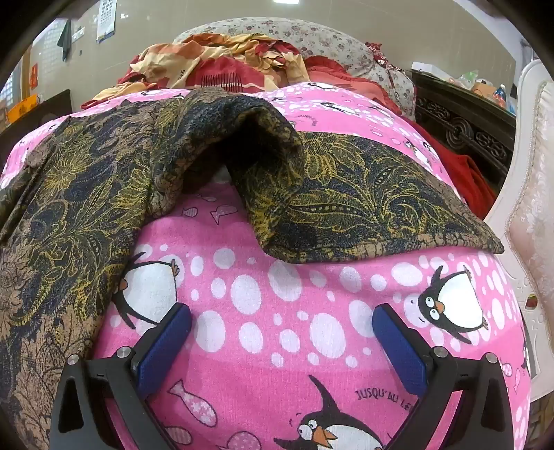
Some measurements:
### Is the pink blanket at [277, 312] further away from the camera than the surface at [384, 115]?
Nope.

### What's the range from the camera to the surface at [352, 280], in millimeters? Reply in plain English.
The distance from the camera to the surface at [352, 280] is 106 millimeters.

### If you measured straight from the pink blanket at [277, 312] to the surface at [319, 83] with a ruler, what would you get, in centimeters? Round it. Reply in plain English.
The pink blanket at [277, 312] and the surface at [319, 83] sit about 40 centimeters from each other.

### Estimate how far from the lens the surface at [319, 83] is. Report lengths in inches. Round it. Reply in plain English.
From the viewpoint of this photo, the surface at [319, 83] is 12 inches away.

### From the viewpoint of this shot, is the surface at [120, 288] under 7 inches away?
Yep.

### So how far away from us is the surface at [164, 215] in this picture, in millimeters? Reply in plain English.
The camera is separated from the surface at [164, 215] by 125 millimeters.

